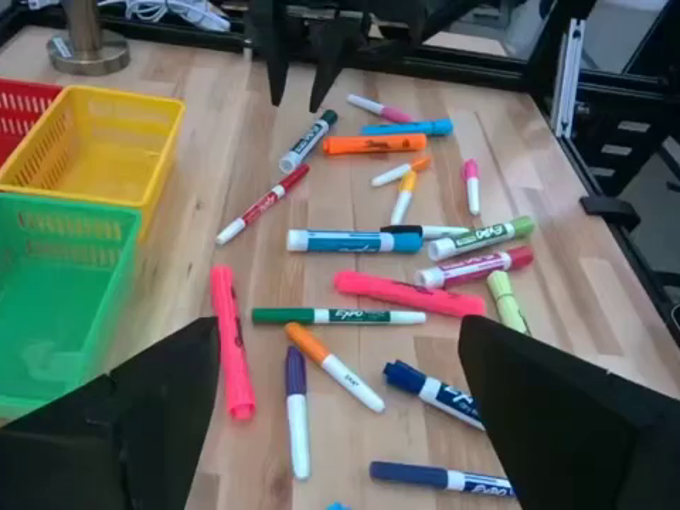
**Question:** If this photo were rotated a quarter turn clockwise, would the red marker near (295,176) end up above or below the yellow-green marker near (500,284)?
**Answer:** above

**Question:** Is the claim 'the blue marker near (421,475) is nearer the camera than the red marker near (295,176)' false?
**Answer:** no

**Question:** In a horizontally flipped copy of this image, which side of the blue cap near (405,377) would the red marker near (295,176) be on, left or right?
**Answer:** right

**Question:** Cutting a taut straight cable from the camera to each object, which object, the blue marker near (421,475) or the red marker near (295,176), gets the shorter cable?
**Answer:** the blue marker

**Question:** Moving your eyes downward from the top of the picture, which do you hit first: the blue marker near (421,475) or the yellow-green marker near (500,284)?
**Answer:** the yellow-green marker

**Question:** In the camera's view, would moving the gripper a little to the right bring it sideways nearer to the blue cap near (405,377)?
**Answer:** yes

